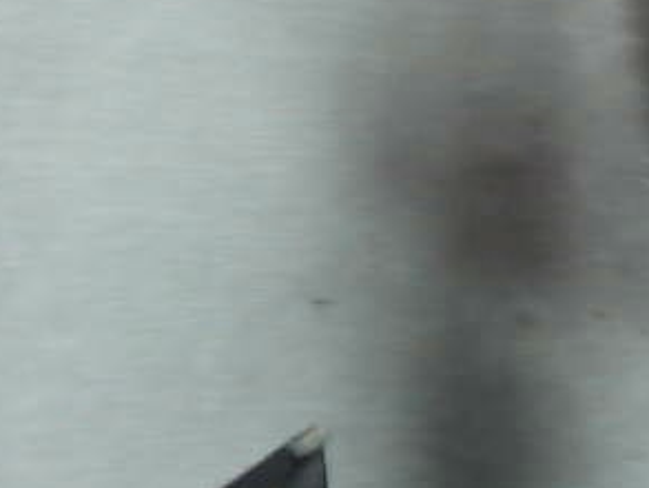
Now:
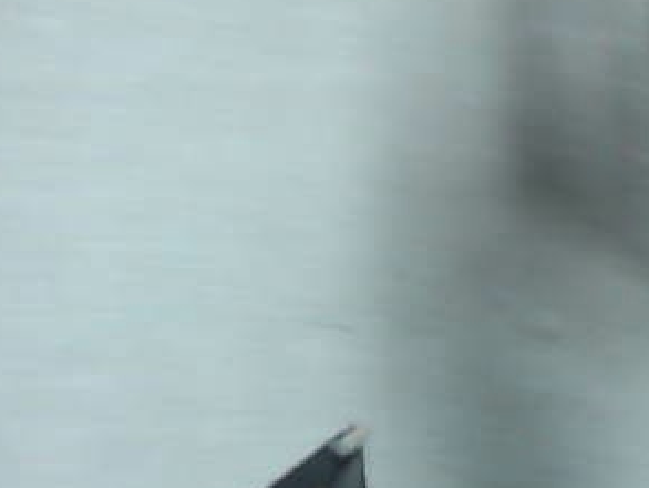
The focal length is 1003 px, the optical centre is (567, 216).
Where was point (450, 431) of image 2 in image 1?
[424, 409]
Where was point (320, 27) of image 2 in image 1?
[318, 3]
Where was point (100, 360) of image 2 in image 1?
[79, 319]
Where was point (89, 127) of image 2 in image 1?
[82, 87]
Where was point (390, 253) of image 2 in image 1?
[375, 231]
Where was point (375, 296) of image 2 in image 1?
[357, 272]
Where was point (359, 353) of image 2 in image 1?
[339, 328]
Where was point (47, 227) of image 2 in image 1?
[34, 183]
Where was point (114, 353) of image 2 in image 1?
[93, 313]
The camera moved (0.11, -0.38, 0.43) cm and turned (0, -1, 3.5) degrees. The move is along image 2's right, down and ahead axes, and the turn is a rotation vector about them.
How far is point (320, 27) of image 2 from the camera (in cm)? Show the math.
In image 1: (318, 3)
Lens distortion: small
Without the rotation = (318, 3) rotated by (0, 1, -3.5) degrees = (324, 19)
Disparity in y = 19 - 27 = -8 px, too small to triangulate
Estimated depth ≈ 39.9 cm
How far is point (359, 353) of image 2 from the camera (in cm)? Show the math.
In image 1: (339, 328)
Lens distortion: small
Without the rotation = (339, 328) rotated by (0, 1, -3.5) degrees = (365, 341)
Disparity in y = 341 - 353 = -12 px
Pixels from centre = 341 - 216 = 125 px
Depth = (focal length · move down - pixels from centre · move ahead) / disparity = (1003 · (-0.38) - 125 · 0.43) / (-12) = (-381.14 - 53.75) / (-12) = -434.89 / (-12) = 36.2 cm
